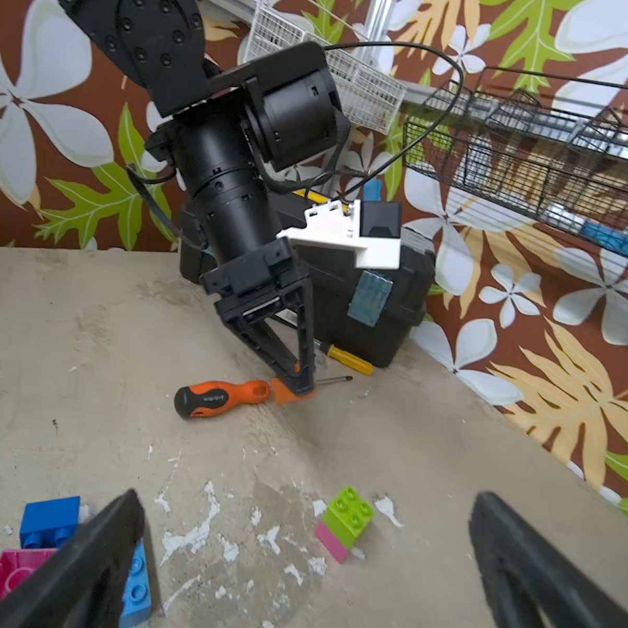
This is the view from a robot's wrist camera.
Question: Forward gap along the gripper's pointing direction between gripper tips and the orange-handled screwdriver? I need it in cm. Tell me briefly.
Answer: Estimated 23.6 cm.

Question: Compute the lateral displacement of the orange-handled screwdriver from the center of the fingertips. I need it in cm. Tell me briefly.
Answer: Estimate: 9.0 cm to the left.

